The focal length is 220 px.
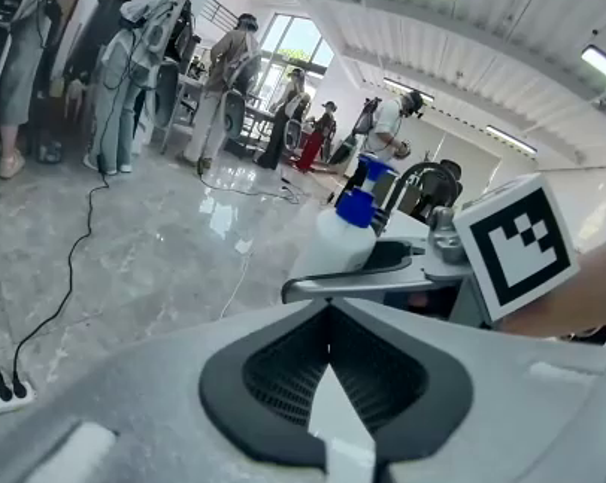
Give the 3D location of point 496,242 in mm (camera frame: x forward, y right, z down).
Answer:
(96, 101, 5)

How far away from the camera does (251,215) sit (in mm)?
1824

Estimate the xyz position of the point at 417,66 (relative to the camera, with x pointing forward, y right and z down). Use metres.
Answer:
(3.108, 2.157, -3.292)

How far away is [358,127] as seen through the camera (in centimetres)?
210.0

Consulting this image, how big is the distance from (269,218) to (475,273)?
1.881m

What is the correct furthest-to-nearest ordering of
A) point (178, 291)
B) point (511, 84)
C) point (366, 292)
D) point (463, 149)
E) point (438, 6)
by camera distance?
point (463, 149), point (511, 84), point (438, 6), point (178, 291), point (366, 292)

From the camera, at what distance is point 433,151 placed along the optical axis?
166.89 inches

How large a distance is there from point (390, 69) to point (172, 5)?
13.913 ft

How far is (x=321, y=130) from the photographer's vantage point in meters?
3.165

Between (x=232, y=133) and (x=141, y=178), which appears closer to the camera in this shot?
(x=141, y=178)

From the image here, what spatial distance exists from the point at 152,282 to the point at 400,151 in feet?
7.165

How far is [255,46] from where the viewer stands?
5.511 ft

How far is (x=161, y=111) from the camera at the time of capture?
1.337 m

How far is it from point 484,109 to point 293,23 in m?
4.823

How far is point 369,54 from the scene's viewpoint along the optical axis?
348.5 centimetres

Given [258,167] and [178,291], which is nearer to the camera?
[178,291]

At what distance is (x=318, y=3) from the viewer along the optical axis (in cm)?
238.2

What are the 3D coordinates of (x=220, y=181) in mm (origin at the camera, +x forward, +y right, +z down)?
(2136, -829, -570)

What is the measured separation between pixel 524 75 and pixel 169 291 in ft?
14.345

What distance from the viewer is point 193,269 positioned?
108.5 centimetres

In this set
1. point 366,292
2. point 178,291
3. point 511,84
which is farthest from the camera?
point 511,84

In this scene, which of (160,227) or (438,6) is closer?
(160,227)

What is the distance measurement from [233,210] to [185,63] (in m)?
2.063
